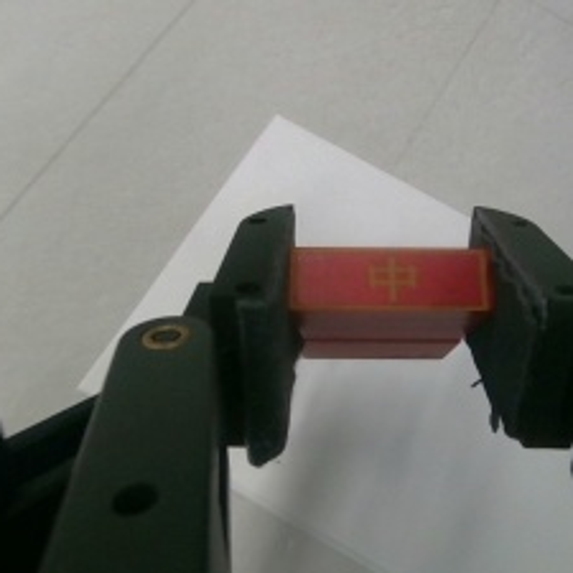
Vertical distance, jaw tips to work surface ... 0.057m
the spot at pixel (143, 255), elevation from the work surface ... 0.000m
